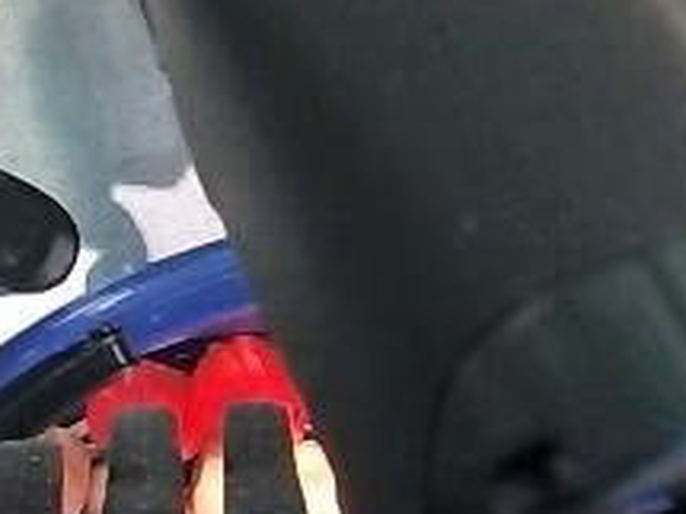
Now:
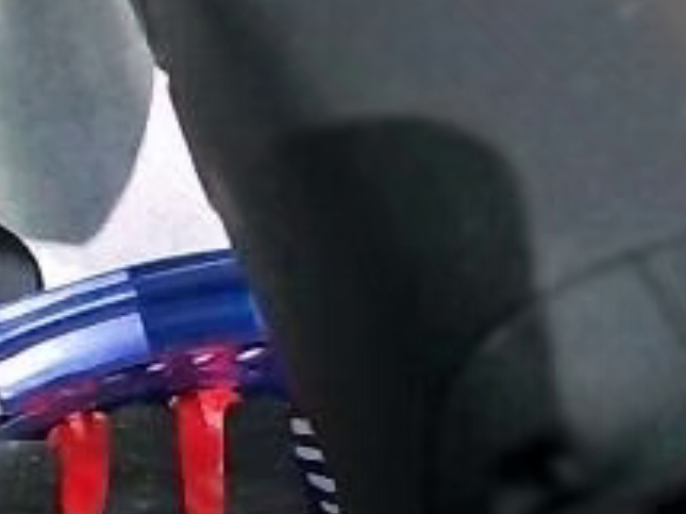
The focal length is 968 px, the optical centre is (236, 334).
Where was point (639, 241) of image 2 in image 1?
on the gripper
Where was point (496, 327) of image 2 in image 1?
on the gripper
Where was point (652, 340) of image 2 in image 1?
on the gripper
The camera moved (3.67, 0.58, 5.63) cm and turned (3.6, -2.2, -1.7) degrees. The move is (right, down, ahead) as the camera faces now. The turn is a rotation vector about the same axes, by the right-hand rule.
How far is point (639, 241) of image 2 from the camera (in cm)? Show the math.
In image 1: it moves with the camera, so can't triangulate
Estimated depth: about 5.7 cm
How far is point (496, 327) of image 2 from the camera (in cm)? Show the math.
In image 1: it moves with the camera, so can't triangulate
Estimated depth: about 5.8 cm
